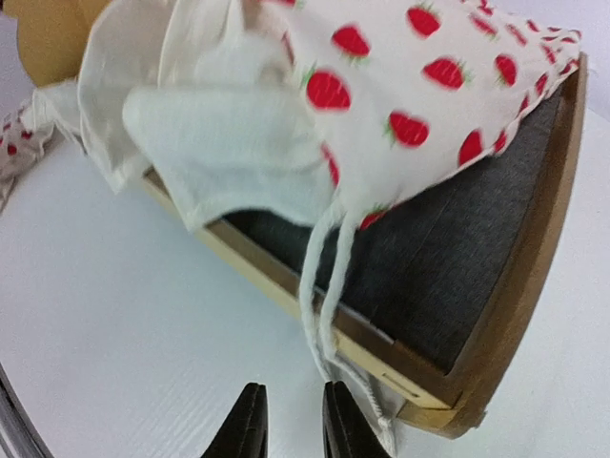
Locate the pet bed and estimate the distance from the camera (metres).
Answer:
[519, 315], 0.124 metres

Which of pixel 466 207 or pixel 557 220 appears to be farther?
pixel 466 207

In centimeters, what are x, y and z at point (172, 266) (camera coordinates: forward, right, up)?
(28.1, -11.4, -3.3)

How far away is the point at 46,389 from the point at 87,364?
0.208 ft

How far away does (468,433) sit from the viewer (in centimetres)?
18.5

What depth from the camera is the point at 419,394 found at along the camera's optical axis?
0.415 ft

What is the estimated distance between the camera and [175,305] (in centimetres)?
26.1

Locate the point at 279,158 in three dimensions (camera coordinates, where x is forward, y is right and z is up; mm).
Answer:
(140, -8, 31)

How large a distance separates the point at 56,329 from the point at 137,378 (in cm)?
11.5

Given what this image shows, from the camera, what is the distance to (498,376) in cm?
11.3

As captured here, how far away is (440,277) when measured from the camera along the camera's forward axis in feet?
0.537

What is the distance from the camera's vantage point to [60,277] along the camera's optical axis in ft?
0.944

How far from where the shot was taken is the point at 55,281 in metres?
0.285

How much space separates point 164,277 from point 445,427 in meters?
0.249

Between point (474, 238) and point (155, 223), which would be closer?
point (474, 238)

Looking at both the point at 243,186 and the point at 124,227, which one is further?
the point at 124,227

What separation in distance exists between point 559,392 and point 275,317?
24.6 centimetres

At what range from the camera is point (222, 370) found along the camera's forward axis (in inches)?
9.09
